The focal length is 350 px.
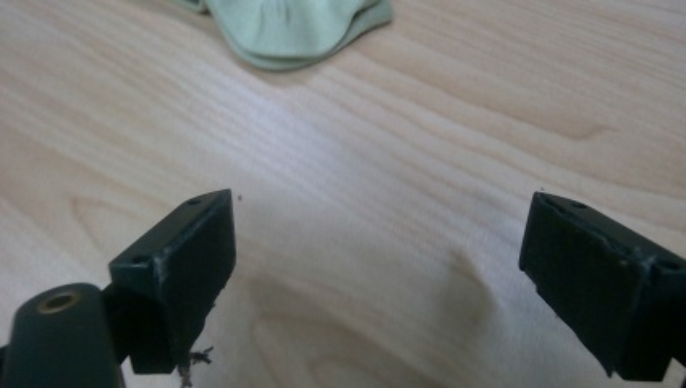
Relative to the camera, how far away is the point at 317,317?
10.7cm

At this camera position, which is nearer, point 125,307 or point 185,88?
point 125,307

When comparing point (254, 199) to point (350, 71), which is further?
point (350, 71)

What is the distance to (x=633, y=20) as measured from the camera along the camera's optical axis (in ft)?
0.55

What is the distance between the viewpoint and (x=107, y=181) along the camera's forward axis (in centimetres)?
12.3

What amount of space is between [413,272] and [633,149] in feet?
0.34

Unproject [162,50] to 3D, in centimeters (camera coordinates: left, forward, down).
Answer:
(7.7, 14.9, -6.1)

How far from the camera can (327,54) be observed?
14.8 centimetres

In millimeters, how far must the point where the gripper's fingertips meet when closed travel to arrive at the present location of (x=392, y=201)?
15

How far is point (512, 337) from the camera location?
0.349ft

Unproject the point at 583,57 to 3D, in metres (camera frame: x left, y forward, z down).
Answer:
(-0.107, 0.155, -0.061)

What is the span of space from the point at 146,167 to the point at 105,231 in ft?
0.08

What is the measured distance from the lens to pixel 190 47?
150 mm

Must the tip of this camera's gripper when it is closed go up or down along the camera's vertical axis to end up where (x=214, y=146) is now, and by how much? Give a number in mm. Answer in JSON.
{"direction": "up", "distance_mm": 24}

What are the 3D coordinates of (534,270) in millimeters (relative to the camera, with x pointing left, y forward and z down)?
(-48, 87, 19)

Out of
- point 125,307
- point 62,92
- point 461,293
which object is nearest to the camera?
point 125,307

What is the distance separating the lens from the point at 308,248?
11.6cm

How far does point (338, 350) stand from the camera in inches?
4.07

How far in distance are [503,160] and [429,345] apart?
73mm

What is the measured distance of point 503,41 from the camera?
0.16 m

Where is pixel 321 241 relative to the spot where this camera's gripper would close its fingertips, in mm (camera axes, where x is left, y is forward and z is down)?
(16, 4, 9)

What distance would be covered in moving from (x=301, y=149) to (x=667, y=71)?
163 mm

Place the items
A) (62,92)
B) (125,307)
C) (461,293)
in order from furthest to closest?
(62,92), (461,293), (125,307)

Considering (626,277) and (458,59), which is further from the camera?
(458,59)

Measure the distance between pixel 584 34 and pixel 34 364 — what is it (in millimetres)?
214

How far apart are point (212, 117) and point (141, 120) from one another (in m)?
0.03

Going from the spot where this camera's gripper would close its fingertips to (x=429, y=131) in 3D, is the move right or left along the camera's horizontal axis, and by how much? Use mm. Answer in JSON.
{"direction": "right", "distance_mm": 25}
